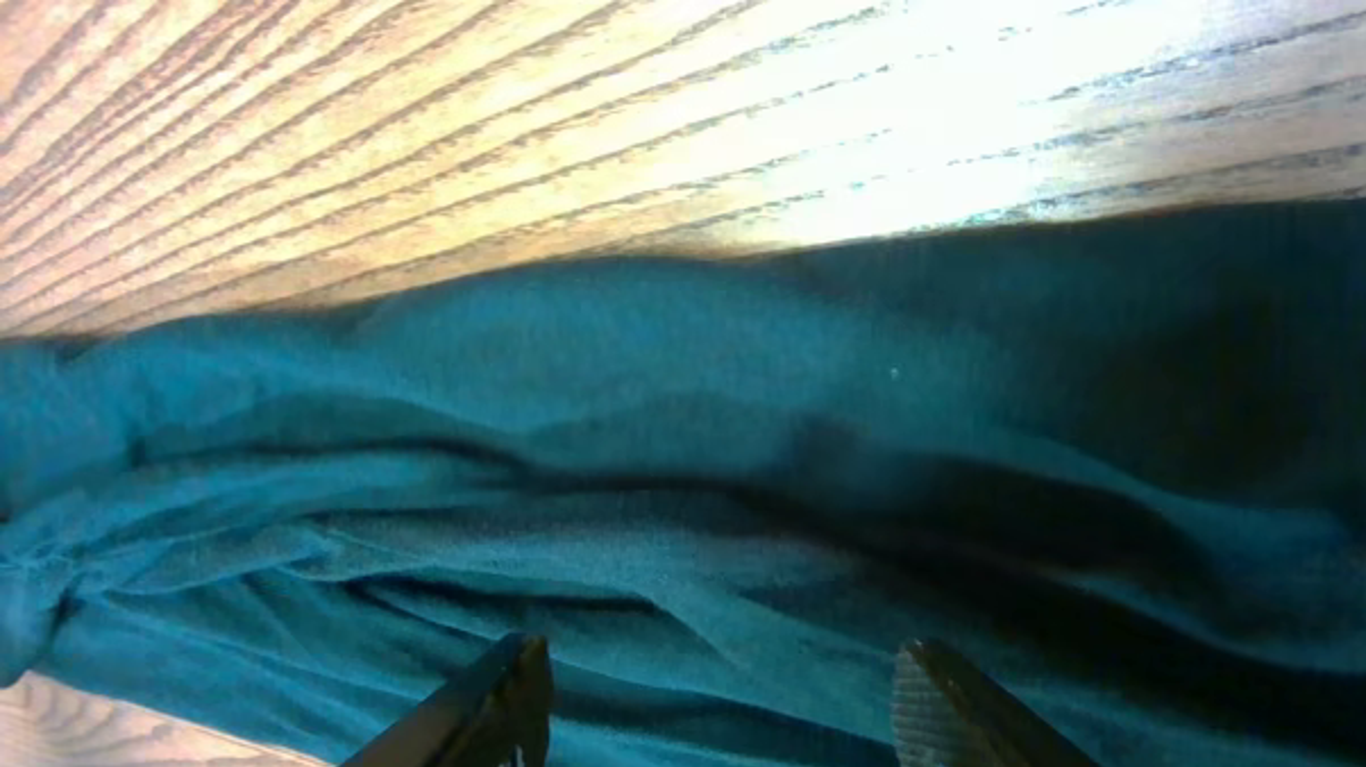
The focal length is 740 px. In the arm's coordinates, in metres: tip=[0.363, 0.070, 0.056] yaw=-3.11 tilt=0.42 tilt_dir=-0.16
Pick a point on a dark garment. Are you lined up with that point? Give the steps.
Dark garment: at (1060, 445)
Spot straight below the gripper: (844, 484)
Error right in the image ≈ 0.038 m
Error up in the image ≈ 0.017 m
Image right, in the arm's axes = (cos(yaw), sin(yaw)) = (cos(-3.11), sin(-3.11)) = (-1.000, -0.032)
Image up, in the arm's axes = (-sin(yaw), cos(yaw)) = (0.032, -1.000)
Move = error right · image right + error up · image up = 0.038 · (-1.000, -0.032) + 0.017 · (0.032, -1.000) = (-0.037, -0.018) m
New position = tip + move = (0.363, 0.070) + (-0.037, -0.018) = (0.326, 0.052) m
Distance to move = √((-0.037)² + (-0.018)²) = 0.041 m
Lined up (within 0.02 m)? 0.041 ≥ 0.02, so no
